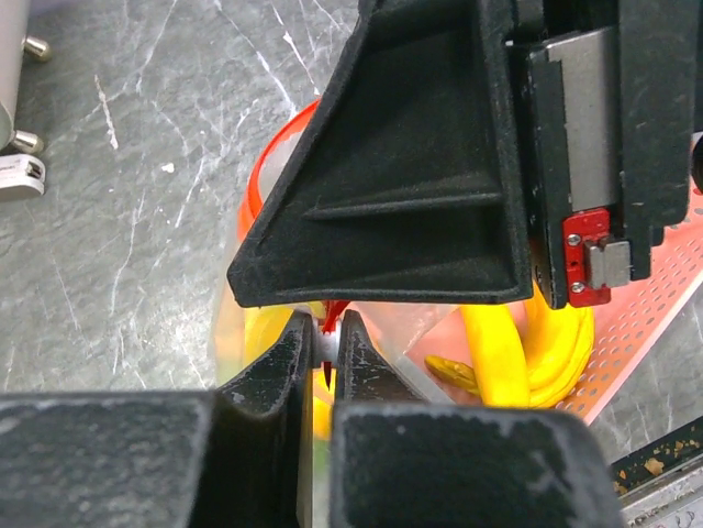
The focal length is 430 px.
Work out how far the point at 491,20 is from the camera's viewpoint. Report lengths in centimetres. Leave out the unit.
=> 7.2
Distance of the point at 528,272 from the lens? Report lengths in centimetres. Leave out the unit.
=> 9.0
Need depth of the point at 134,366 from the camera. Report lengths in centimetres. Leave out the unit.
=> 39.2
Distance between the point at 134,366 and the point at 47,138 please
Report lengths in centimetres. Leave out the unit.
=> 27.7
